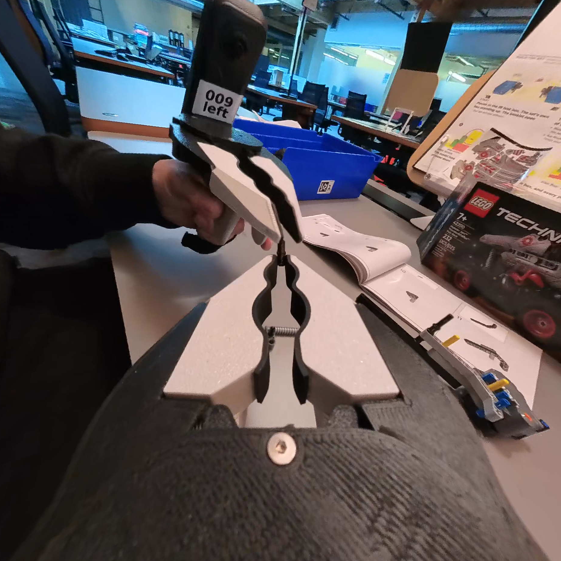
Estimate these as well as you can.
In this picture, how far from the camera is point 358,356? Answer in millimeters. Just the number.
74
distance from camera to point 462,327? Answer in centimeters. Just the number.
30.1
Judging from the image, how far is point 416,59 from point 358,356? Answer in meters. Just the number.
2.289
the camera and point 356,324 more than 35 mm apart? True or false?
true
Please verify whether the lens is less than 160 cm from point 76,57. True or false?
false
